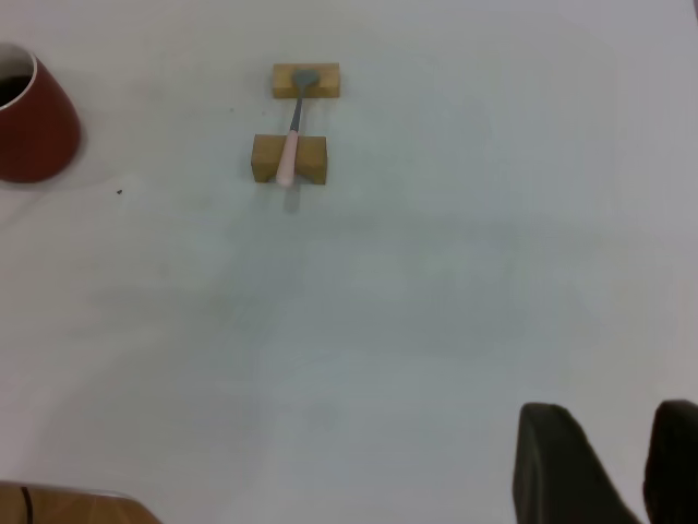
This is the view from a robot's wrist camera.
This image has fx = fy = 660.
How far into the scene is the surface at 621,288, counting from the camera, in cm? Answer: 51.8 centimeters.
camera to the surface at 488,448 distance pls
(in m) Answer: 0.460 meters.
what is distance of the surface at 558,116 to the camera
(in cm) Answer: 60.0 centimeters.
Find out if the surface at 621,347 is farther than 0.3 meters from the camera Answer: Yep.
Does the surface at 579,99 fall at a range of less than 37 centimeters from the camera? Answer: Nope.
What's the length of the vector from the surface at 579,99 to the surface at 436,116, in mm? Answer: 132 millimeters.
